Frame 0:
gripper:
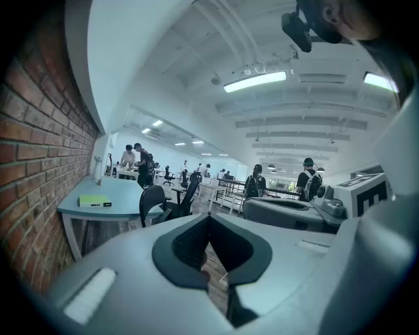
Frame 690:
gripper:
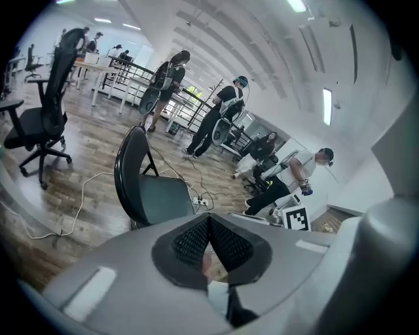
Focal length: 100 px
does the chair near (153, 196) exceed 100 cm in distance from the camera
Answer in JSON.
{"answer": false}
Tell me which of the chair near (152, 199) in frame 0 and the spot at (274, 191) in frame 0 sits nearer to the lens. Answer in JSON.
{"answer": "chair near (152, 199) in frame 0"}
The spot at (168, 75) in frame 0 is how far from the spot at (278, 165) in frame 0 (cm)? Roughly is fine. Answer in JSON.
{"answer_cm": 642}
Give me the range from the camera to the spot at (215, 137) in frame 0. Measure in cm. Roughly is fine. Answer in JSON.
{"answer_cm": 343}
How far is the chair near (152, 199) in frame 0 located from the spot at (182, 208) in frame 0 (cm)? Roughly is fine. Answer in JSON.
{"answer_cm": 72}
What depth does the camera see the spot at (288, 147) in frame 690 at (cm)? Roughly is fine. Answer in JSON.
{"answer_cm": 308}
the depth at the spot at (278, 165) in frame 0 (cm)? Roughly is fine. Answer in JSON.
{"answer_cm": 511}
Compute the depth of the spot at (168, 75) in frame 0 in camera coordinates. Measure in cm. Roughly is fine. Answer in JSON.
{"answer_cm": 178}
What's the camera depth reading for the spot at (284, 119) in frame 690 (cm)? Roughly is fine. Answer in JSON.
{"answer_cm": 333}
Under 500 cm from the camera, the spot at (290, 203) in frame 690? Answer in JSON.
{"answer": true}
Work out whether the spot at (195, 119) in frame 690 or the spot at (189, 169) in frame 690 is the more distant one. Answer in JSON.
{"answer": "spot at (195, 119) in frame 690"}
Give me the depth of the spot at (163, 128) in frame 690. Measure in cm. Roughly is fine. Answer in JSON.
{"answer_cm": 218}
